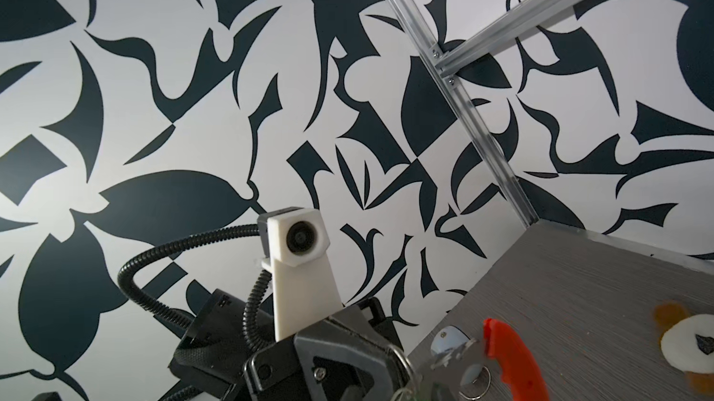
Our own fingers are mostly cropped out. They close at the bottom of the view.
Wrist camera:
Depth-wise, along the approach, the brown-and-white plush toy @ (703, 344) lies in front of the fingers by 7.6 inches.
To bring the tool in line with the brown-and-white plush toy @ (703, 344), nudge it right.
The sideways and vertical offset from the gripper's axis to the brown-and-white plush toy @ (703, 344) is 13.6 inches right and 7.6 inches down.
